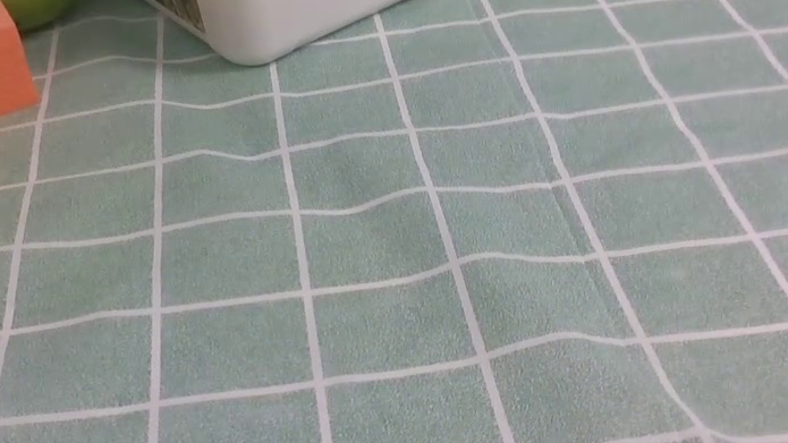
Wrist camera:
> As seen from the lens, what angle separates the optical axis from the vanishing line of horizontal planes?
38°
